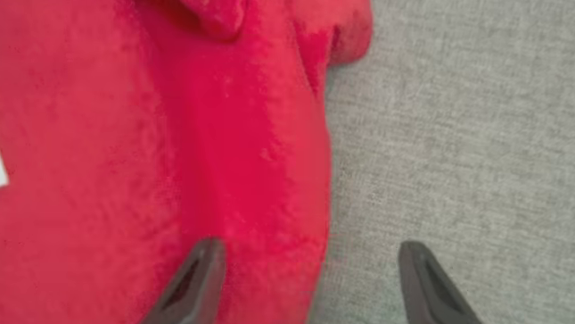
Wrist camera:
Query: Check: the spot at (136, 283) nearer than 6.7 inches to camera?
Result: yes
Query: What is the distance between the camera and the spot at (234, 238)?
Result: About 110 millimetres.
